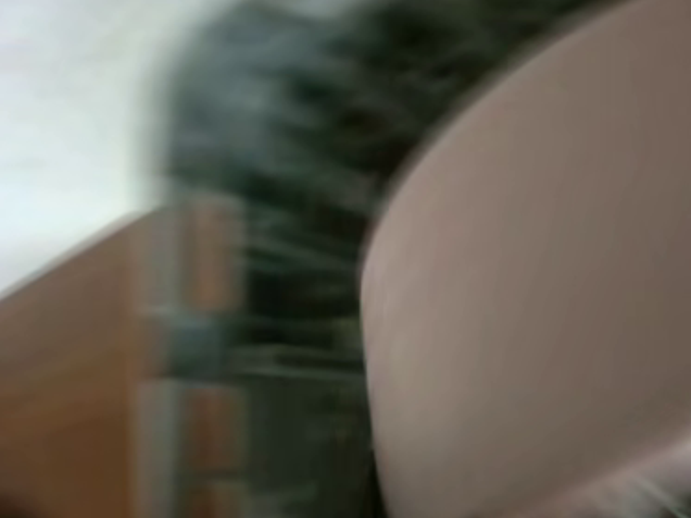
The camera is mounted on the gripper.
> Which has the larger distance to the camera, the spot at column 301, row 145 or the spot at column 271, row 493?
spot at column 301, row 145
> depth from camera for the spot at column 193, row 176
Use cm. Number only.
30.5
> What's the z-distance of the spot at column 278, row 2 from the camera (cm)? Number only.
27.2
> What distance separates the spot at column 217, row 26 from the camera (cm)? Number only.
28.3
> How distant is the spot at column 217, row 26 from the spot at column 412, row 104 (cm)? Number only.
9.9
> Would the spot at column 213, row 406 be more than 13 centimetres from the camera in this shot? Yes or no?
yes
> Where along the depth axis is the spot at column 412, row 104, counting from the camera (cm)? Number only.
29.5
